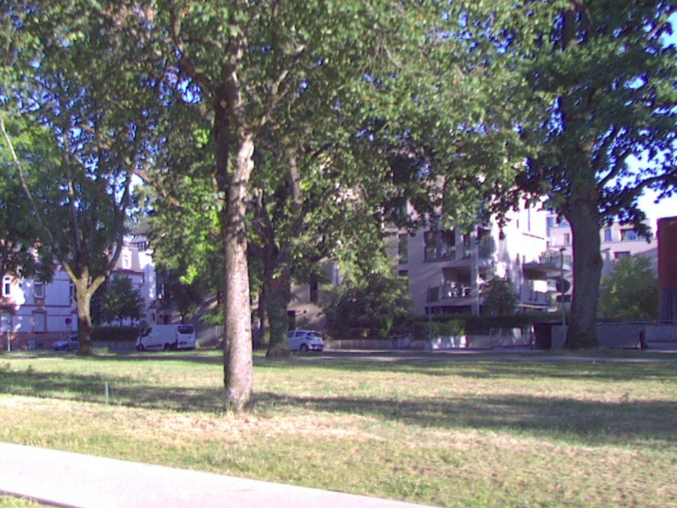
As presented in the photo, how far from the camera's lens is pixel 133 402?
528 inches

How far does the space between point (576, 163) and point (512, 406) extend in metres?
10.3

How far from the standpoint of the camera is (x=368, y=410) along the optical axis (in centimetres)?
1140

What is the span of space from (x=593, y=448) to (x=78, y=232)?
33.6 m

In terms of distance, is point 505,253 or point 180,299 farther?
point 505,253

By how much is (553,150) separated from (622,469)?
11.8ft

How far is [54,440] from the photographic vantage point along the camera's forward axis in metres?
9.34

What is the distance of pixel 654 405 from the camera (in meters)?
11.9

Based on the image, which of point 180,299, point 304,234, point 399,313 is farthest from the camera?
point 180,299

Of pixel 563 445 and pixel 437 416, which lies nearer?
pixel 563 445

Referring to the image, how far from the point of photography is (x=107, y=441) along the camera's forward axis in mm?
9185

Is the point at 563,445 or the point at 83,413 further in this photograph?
the point at 83,413

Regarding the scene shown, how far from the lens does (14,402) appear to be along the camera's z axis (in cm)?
1330

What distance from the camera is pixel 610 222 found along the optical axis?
3709 centimetres

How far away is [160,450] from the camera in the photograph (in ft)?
28.3

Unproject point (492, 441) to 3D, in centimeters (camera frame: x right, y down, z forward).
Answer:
(151, 181, 801)

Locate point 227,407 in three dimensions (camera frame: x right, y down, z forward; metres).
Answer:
(-1.73, 2.30, 12.16)

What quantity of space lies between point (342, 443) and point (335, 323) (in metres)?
48.2

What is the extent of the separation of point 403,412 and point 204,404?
3614 mm

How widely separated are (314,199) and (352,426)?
144 inches

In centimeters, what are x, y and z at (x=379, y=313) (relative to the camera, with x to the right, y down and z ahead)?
(263, 390, 5411)

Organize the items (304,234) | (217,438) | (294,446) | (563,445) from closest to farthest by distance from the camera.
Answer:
(563,445) < (294,446) < (217,438) < (304,234)

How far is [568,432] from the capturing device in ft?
29.1
